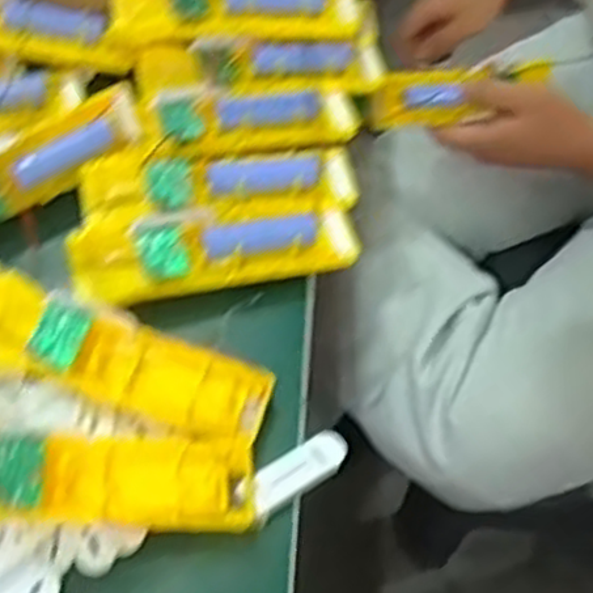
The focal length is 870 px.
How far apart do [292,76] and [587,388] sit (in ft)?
0.95

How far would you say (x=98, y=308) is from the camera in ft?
1.48

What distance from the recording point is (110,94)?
21.28 inches

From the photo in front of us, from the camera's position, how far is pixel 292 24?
58.5 centimetres

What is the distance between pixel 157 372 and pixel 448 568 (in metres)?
0.83

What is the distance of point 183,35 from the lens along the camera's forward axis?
0.59 metres

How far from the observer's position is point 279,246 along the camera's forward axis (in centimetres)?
49.8

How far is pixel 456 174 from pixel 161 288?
0.40 m

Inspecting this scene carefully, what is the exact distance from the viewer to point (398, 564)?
3.804 ft

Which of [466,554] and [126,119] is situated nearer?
[126,119]

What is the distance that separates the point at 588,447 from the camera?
1.960ft

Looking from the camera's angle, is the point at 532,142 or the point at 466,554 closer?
the point at 532,142

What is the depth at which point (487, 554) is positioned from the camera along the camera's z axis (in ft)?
3.86

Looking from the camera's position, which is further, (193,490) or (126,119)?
(126,119)

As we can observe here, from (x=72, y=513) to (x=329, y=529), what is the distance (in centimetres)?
80.0

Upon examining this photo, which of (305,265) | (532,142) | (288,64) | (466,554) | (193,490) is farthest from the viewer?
(466,554)

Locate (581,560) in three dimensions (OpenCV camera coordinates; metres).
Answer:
(0.384, 0.357, 1.187)

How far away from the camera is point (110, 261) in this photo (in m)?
0.48

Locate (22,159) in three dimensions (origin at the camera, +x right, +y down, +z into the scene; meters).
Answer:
(-0.161, -0.081, 0.509)

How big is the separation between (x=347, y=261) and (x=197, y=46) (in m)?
0.19

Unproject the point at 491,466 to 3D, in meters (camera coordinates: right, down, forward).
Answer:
(0.127, 0.112, 0.575)

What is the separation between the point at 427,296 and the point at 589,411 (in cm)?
13.5

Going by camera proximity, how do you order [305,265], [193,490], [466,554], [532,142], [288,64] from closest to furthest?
[193,490]
[305,265]
[288,64]
[532,142]
[466,554]
